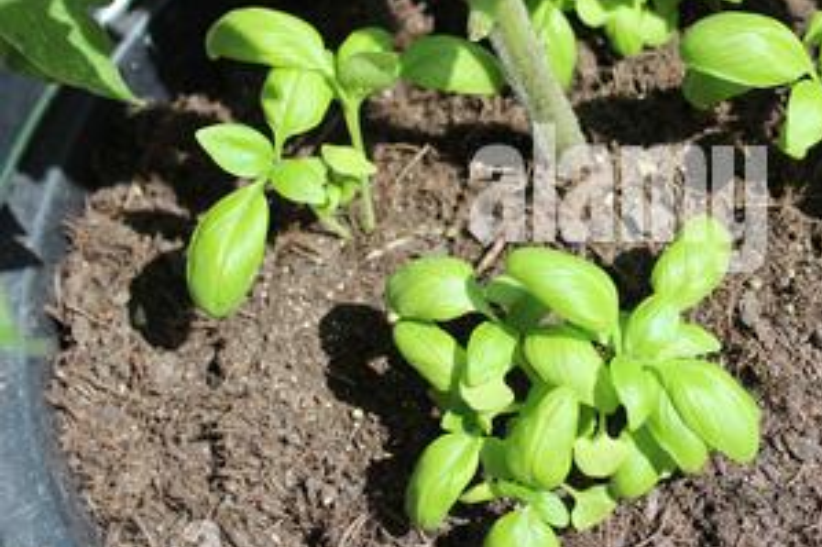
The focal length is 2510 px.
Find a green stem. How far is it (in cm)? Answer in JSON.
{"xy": [364, 182], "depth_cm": 72.6}
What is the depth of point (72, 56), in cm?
64.3
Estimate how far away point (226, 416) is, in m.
0.72
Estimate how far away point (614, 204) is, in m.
0.74
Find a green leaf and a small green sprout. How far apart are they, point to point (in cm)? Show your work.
Green leaf: at (746, 50), depth ≈ 69.1 cm
Small green sprout: at (564, 394), depth ≈ 65.1 cm
Difference across the image ≈ 10.4 cm
Depth difference = 69.1 − 65.1 = 4.0 cm
Total distance = √(difference across the image² + depth difference²) = √(10.4² + 4.0²) = 11.1 cm
